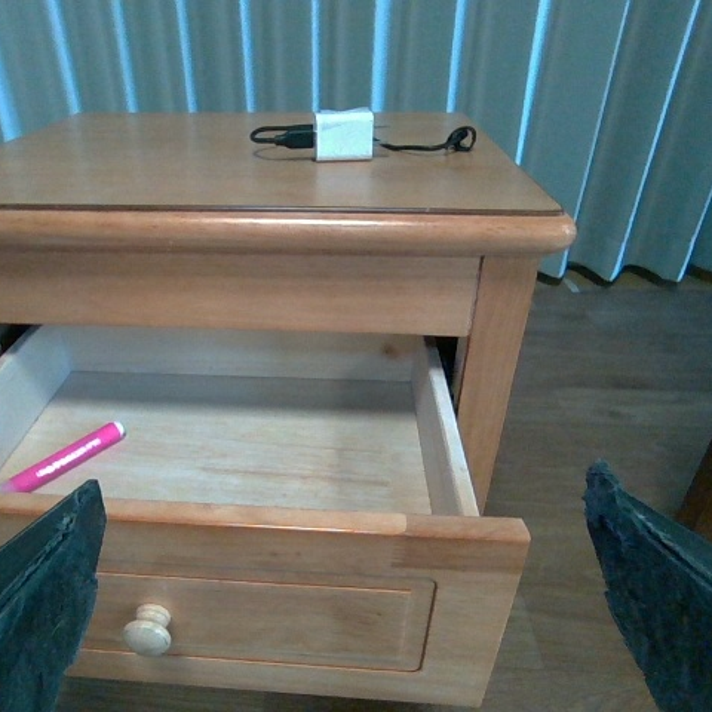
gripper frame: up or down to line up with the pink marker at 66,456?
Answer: Shift down.
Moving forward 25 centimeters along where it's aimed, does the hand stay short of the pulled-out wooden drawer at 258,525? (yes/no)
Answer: no
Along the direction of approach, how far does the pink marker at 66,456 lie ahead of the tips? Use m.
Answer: Still 0.287 meters.
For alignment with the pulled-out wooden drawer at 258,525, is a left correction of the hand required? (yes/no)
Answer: yes
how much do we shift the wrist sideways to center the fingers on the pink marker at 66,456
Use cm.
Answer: Should be 18.2 centimeters left.
